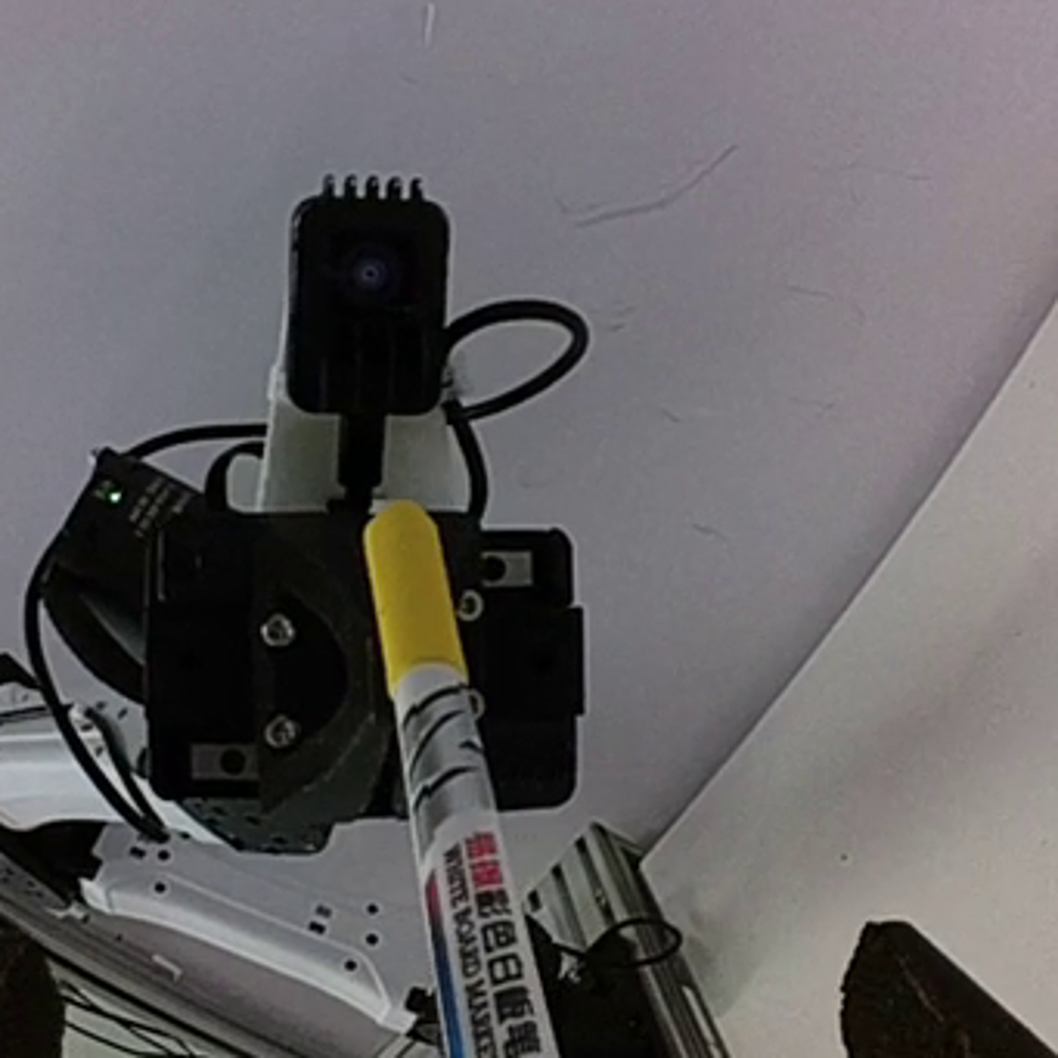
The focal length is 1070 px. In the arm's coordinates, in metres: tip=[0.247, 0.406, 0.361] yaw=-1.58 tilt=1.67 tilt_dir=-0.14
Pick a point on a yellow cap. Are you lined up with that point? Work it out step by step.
Yellow cap: at (401, 541)
Spot straight below the gripper: (476, 986)
Gap right in the image: about 0.006 m, after correcting for the viewing angle (in raw pixels, the point is left of the landing spot)
Gap up in the image: about 0.079 m
Image right, in the arm's axes = (cos(yaw), sin(yaw)) = (cos(-1.58), sin(-1.58)) = (-0.009, -1.000)
Image up, in the arm's axes = (-sin(yaw), cos(yaw)) = (1.000, -0.009)
Move = gap right * image right + gap up * image up = 0.006 * (-0.009, -1.000) + 0.079 * (1.000, -0.009) = (0.079, -0.007) m
Goal = tip + move = (0.247, 0.406) + (0.079, -0.007) = (0.326, 0.399) m
Distance to move = sqrt(0.079^2 + (-0.007)^2) = 0.079 m
Lined up (within 0.02 m)? 0.079 >= 0.02, so no
